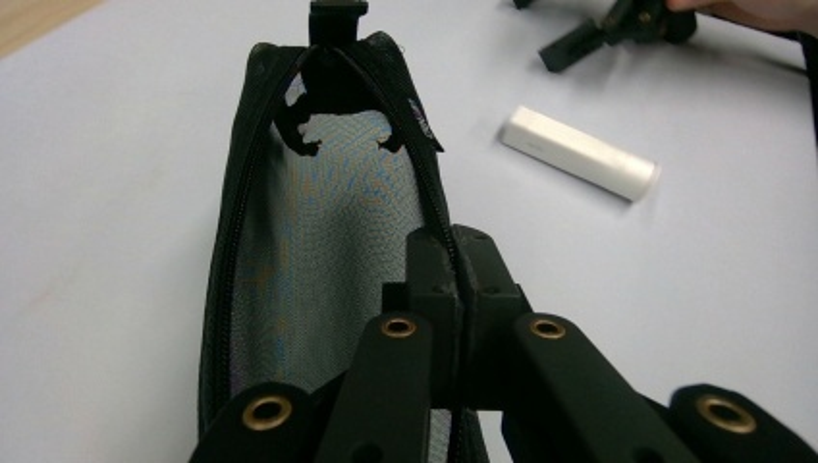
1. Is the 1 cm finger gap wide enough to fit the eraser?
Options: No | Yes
No
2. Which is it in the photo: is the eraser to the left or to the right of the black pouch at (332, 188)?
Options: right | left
right
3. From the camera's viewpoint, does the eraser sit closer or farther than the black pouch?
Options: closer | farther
farther
